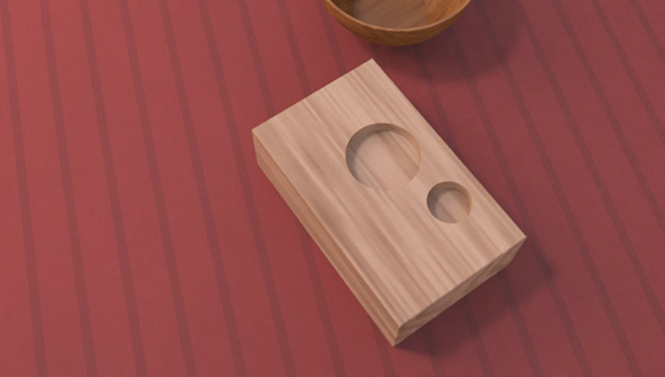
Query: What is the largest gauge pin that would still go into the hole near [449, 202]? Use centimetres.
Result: Approx. 2.1 centimeters
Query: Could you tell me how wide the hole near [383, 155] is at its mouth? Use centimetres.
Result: Approx. 3.6 centimeters
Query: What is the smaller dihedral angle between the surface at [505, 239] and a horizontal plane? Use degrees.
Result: Approx. 0 degrees
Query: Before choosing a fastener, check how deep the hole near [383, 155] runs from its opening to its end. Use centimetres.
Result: Approx. 0.7 centimeters
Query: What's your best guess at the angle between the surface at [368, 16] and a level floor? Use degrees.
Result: Approx. 0 degrees
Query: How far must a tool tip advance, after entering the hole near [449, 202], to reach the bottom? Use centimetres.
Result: Approx. 0.8 centimeters
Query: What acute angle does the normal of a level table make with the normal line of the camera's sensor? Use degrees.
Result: Approx. 25 degrees
